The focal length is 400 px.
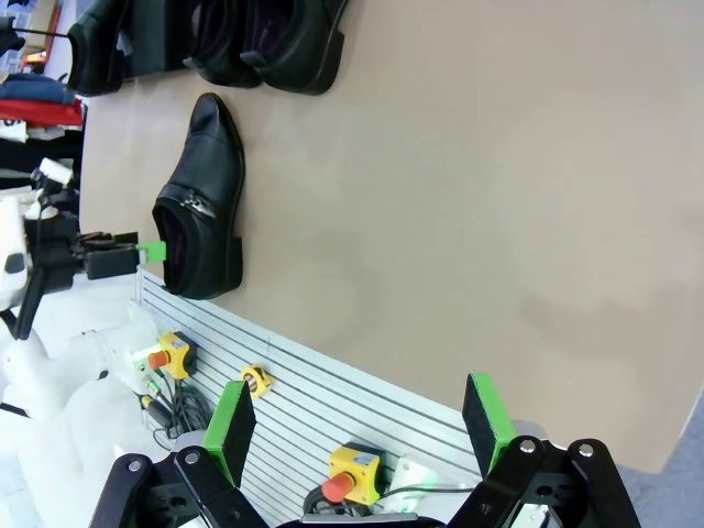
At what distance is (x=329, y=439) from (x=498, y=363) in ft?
1.344

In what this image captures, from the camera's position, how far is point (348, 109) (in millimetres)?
396

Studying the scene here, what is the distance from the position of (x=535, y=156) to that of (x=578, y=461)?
0.281m

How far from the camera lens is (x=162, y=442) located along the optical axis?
37.46 inches

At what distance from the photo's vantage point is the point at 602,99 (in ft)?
0.856

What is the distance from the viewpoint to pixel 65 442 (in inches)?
65.92

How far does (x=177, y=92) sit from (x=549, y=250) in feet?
1.911

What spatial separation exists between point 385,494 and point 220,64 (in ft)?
2.132

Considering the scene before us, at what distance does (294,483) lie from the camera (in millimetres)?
722

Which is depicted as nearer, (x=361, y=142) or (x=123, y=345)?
(x=361, y=142)

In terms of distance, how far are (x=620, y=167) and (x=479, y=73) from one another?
150mm

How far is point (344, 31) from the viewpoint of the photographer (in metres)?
0.382

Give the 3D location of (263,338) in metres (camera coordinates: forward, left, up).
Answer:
(0.708, 0.161, -0.121)

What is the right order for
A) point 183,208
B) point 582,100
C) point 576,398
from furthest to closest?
point 183,208, point 576,398, point 582,100

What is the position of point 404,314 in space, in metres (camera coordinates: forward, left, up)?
(0.391, -0.052, -0.042)

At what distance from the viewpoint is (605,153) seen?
268mm

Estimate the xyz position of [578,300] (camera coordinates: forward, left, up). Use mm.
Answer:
(297, -190, -24)

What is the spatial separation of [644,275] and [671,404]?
4.73 inches

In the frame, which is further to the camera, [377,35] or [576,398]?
[377,35]

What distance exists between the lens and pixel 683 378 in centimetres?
24.6

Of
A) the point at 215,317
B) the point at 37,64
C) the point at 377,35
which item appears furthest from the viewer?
the point at 37,64

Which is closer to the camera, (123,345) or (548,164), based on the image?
(548,164)

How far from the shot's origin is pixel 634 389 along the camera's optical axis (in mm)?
273
